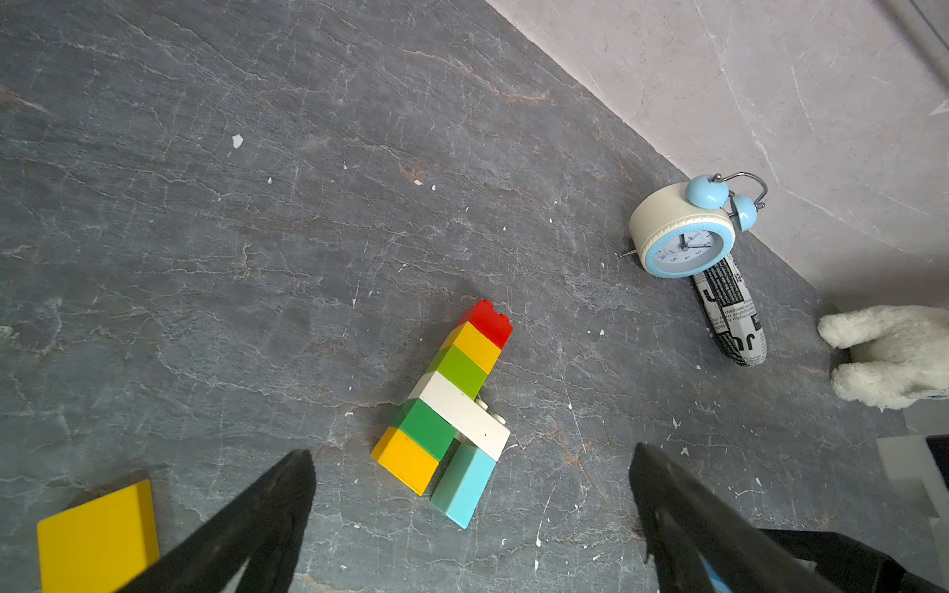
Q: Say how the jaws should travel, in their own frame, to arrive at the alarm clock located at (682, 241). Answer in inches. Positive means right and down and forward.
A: (8.1, 1.0, 9.7)
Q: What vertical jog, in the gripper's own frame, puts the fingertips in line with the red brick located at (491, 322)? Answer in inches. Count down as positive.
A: 1.7
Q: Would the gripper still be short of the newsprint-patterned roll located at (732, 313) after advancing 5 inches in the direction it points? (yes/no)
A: Yes.
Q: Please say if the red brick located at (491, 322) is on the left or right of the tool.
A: right
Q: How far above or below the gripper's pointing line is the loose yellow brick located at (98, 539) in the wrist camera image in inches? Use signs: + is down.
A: 2.8
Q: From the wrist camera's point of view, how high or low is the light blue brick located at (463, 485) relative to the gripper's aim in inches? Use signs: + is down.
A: 4.0
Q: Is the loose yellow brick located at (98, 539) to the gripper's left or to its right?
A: left
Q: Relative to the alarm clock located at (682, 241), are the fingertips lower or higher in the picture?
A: Lower.
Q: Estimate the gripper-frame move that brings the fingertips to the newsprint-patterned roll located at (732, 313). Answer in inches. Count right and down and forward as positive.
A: (11.3, 4.2, 9.9)
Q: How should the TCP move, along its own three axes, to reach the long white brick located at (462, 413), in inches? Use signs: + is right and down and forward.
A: (-0.3, 3.0, 3.6)
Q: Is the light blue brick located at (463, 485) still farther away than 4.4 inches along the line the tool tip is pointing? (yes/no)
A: No.
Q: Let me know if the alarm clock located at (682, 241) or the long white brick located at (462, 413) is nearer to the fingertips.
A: long white brick
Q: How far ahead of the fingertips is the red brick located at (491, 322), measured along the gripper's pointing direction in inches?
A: 5.5
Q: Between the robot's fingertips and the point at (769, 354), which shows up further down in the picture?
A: The robot's fingertips.
